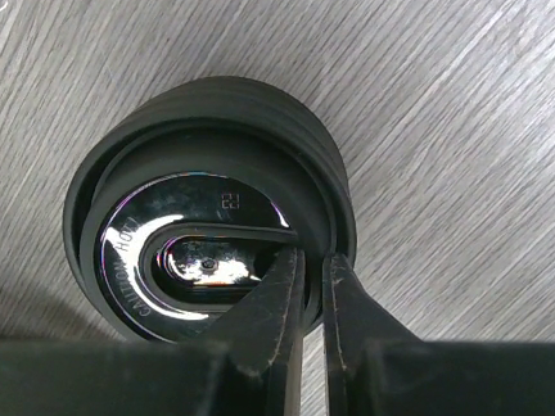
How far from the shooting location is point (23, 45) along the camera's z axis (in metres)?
0.191

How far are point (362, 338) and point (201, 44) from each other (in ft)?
0.431

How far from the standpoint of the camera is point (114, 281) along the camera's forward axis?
0.482 ft

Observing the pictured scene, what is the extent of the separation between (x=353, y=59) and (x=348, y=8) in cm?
1.7

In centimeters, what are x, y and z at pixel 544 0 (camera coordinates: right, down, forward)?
(8.6, -6.7, 15.3)

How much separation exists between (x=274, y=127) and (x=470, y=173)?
0.081 m

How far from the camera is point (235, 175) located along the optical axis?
13.2cm

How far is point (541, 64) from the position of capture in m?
0.160

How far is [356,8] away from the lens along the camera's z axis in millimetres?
165

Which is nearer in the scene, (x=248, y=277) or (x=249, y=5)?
(x=248, y=277)

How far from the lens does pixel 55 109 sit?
0.198m

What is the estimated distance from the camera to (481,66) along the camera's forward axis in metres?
0.164

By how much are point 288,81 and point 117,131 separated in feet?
0.210

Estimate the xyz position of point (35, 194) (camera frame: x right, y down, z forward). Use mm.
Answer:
(-98, -5, 213)

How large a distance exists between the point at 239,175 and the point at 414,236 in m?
0.087

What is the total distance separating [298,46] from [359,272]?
0.292 feet

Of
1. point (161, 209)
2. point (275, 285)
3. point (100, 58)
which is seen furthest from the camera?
point (100, 58)

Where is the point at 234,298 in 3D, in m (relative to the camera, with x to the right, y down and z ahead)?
(-0.012, 0.026, 0.148)

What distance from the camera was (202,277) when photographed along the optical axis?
147 millimetres

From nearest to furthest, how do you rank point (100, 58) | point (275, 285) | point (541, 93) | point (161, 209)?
point (275, 285) < point (161, 209) < point (541, 93) < point (100, 58)

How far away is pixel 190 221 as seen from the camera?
0.452ft

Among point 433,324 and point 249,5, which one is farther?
point 433,324

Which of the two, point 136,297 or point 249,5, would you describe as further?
point 249,5
